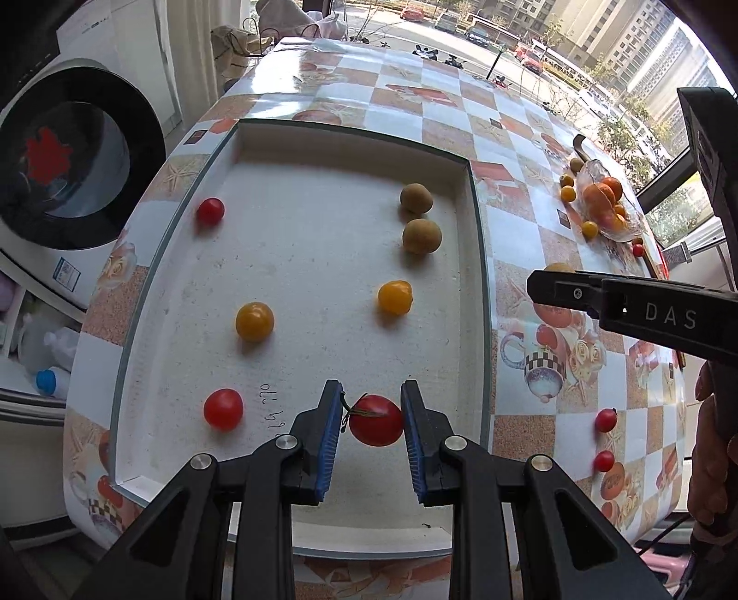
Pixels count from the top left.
Does the camera see pixel (452, 470) from a shorter distance than pixel (146, 316)?
Answer: Yep.
farther from camera: pixel (186, 117) than pixel (221, 131)?
Answer: Yep.
Find the real distance, not the image one, between pixel (146, 316) and pixel (498, 364).
Answer: 24.1 centimeters.
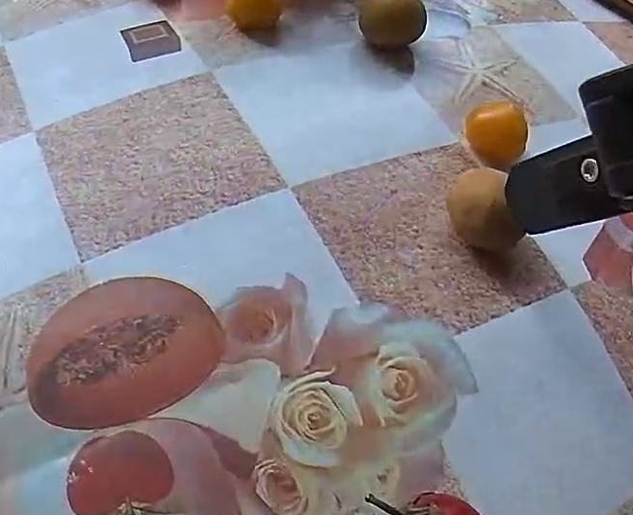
Does the camera see pixel (606, 140) from a shorter distance than pixel (320, 336)?
Answer: Yep.
farther from camera: pixel (388, 363) than pixel (584, 233)?
Answer: Nope.
Find the real distance, not the image one, between pixel (388, 363) and pixel (301, 263).
Answer: 3.7 centimeters.
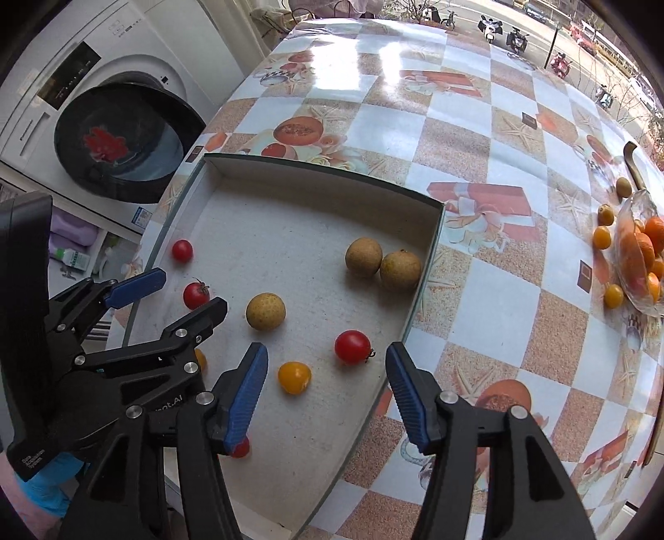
Does the camera see pixel (218, 99) from a shorter distance than pixel (204, 336)?
Answer: Nope.
farther from camera: pixel (388, 387) than pixel (311, 69)?
Answer: Nope.
Find the real distance, not the image one, between pixel (388, 387) and pixel (204, 336).
Answer: 12.3 centimeters.
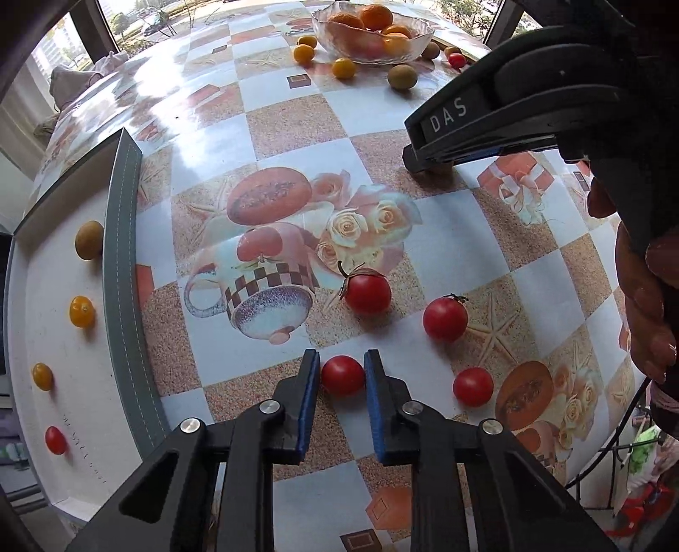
Does the camera see pixel (488, 492) from a shorter distance than pixel (351, 454)?
Answer: Yep.
farther from camera: pixel (344, 330) than pixel (245, 83)?
Answer: Nope.
Find the real distance, not the image one, between pixel (351, 454) and pixel (245, 83).
Answer: 30.3 centimeters.
